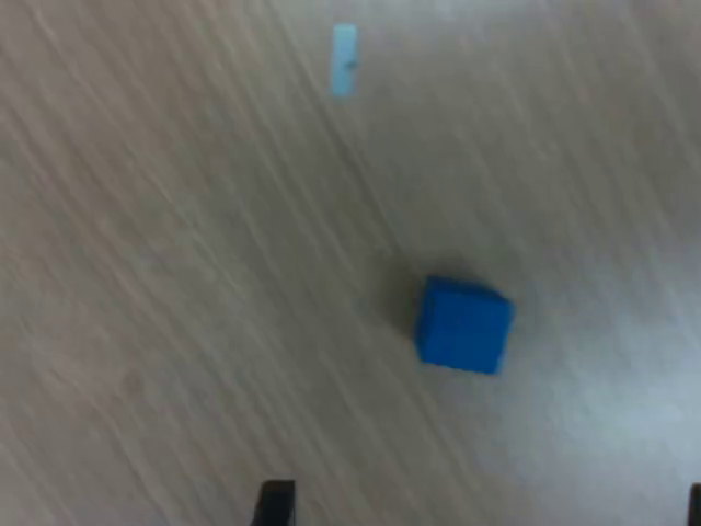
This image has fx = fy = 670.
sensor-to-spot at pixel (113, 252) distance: 238 mm
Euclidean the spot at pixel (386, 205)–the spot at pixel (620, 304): 91 mm
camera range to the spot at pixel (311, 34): 225 mm
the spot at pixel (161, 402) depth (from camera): 247 mm
